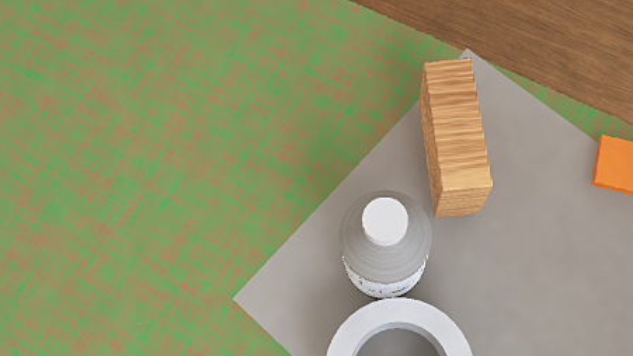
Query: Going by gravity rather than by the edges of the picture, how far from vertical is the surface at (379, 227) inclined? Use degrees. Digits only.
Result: 90
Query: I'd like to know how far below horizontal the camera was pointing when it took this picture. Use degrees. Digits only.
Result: 70
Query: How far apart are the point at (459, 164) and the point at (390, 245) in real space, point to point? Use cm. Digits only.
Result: 10
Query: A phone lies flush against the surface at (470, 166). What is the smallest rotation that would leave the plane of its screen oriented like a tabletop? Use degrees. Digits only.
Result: 0
